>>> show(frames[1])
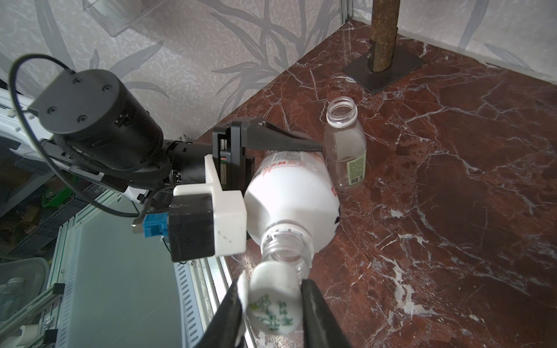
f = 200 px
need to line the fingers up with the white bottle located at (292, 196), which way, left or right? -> Right
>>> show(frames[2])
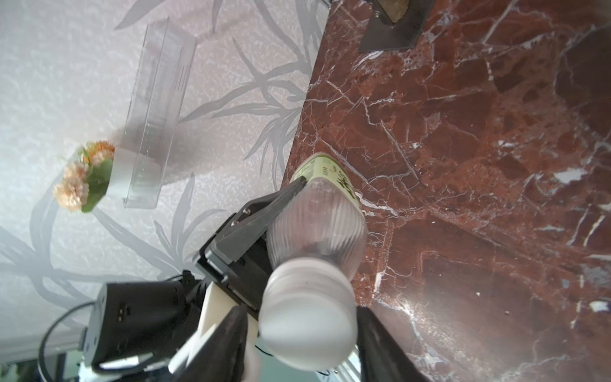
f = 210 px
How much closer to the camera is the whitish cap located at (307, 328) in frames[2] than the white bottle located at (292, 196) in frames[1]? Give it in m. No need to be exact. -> 0.05 metres
